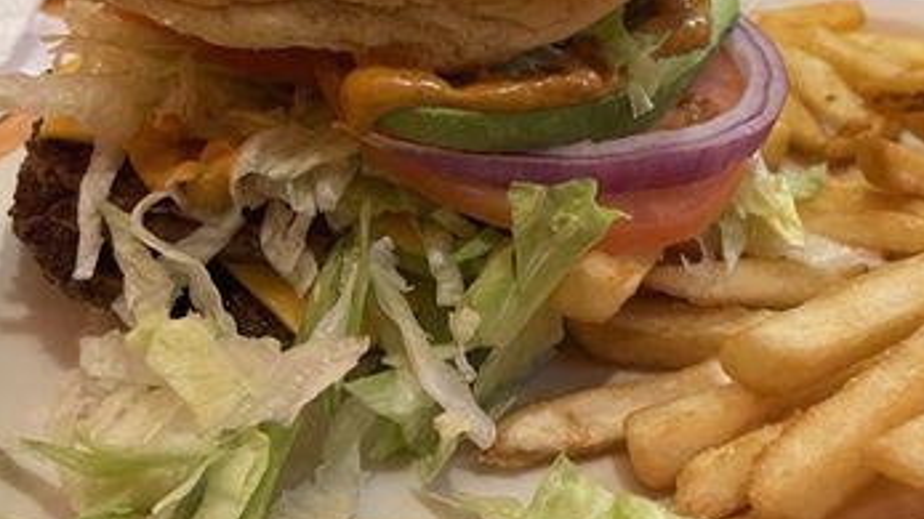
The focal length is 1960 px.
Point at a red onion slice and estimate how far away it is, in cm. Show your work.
Pixel: (640, 147)
Edge pixels: (368, 142), (784, 99)
Span in pixels = sqrt((784 - 368)^2 + (142 - 99)^2) = 418 px
Real span: about 7.6 cm
Depth = focal length * real span / span in pixels = 1960 * 7.6 / 418 = 35.6 cm
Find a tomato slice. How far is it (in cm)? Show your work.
Pixel: (621, 238)
Edge pixels: (368, 161), (717, 216)
Span in pixels = sqrt((717 - 368)^2 + (216 - 161)^2) = 353 px
Real span: about 6.4 cm
Depth = focal length * real span / span in pixels = 1960 * 6.4 / 353 = 35.5 cm
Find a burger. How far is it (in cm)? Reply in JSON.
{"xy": [382, 62], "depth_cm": 34.0}
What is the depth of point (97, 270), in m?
0.353
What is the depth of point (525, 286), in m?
0.342
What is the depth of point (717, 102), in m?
0.374
